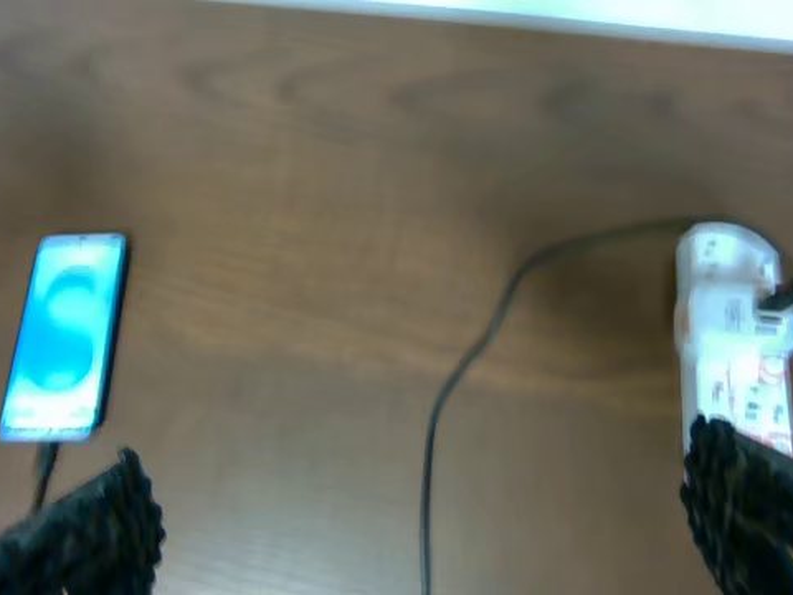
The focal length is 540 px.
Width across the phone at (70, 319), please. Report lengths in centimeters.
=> 7.7 cm
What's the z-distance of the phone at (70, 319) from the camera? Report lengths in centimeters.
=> 41.1 cm
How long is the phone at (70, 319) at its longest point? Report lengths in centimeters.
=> 16.1 cm
